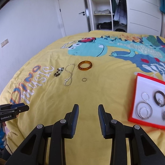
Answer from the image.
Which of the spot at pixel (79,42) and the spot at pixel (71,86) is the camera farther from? The spot at pixel (79,42)
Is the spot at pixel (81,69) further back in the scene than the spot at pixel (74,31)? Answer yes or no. No
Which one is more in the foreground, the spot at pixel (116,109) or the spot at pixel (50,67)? The spot at pixel (116,109)
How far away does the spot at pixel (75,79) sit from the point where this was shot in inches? 14.4 inches
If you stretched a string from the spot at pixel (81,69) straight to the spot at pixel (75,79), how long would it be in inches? 2.7 inches
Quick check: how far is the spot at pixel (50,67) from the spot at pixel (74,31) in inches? 77.2 inches
